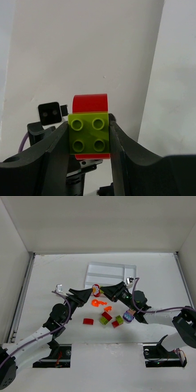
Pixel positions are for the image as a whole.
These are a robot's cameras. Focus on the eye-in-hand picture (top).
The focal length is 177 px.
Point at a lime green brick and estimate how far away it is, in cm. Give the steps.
Location: (89, 135)
Edges: (88, 113), (89, 153)
Size in the image = √((89 − 88)² + (153 − 113)²) = 40 px
True size ≈ 3.0 cm
Depth = focal length × true size / size in the image = 177 × 3.0 / 40 = 13.3 cm
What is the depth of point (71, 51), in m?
0.689
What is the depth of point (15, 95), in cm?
69.3
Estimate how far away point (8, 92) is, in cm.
68.9
